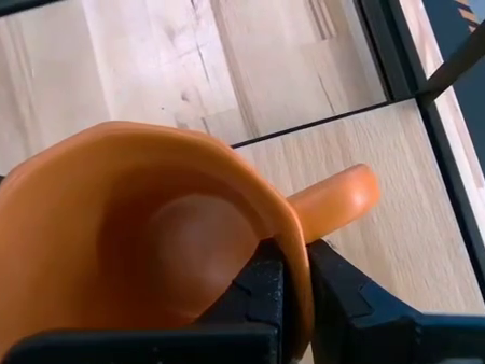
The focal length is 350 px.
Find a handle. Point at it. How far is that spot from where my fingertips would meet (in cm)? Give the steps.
Where the fingertips would meet: pixel (291, 254), depth: about 10.9 cm
Handle: pixel (338, 199), depth: about 10.2 cm
Forward = object depth - fingertip depth = 10.2 - 10.9 = -0.7 cm
Right of the fingertips: about 1.3 cm
Down from the fingertips: about -1.7 cm
Straight-line distance = sqrt(forward^2 + right^2 + down^2) = sqrt((-0.7)^2 + 1.3^2 + (-1.7)^2) = 2.3 cm
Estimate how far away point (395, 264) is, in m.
0.178
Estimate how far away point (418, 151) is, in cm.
18.3
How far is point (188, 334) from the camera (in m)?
0.035
